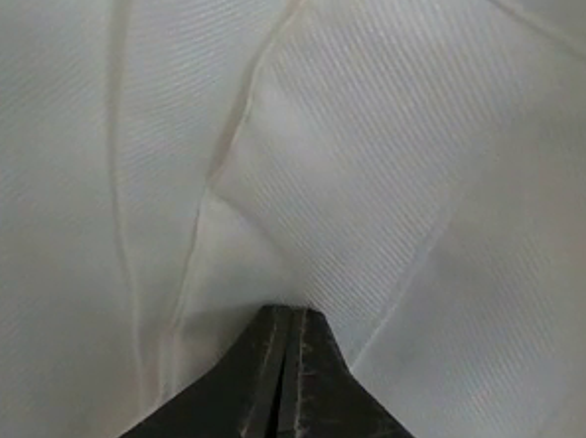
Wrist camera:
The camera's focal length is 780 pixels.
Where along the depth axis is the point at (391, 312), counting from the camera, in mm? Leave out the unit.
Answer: 149
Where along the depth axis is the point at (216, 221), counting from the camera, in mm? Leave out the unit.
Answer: 131
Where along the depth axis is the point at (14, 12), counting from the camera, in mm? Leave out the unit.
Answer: 108
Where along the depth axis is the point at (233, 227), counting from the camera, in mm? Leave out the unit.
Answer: 132
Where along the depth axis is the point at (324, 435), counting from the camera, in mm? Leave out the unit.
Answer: 83
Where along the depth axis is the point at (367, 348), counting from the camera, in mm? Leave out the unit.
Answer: 152
